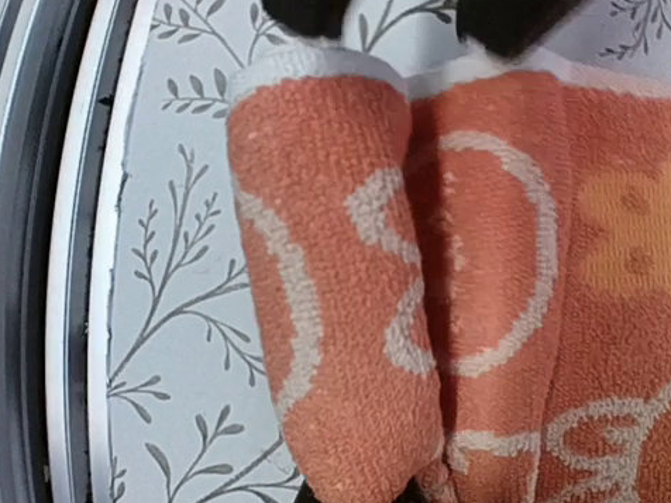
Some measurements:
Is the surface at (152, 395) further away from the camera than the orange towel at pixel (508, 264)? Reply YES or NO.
YES

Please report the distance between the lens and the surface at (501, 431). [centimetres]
8.8 cm

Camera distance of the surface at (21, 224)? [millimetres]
137 mm

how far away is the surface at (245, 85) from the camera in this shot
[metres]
0.079 m

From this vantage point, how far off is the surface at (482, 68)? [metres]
0.092 m

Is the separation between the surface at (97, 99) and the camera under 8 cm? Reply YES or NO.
NO

